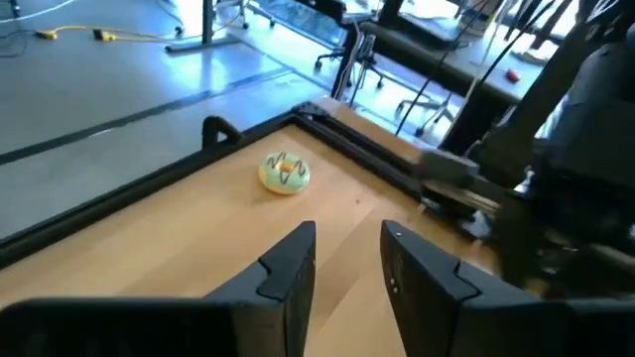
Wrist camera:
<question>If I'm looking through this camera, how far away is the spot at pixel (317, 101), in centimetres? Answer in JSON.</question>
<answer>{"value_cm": 75.9}</answer>
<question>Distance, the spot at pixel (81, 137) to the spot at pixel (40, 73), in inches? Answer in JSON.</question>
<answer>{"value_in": 31.1}</answer>
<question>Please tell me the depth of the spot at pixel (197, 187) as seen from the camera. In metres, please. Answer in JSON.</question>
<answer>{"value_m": 0.479}</answer>
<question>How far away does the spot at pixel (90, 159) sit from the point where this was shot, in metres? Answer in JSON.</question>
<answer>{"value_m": 1.679}</answer>
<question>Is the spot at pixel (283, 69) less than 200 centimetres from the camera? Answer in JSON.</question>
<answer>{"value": false}</answer>
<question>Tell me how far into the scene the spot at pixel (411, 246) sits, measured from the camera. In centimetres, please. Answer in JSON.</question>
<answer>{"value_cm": 8.4}</answer>
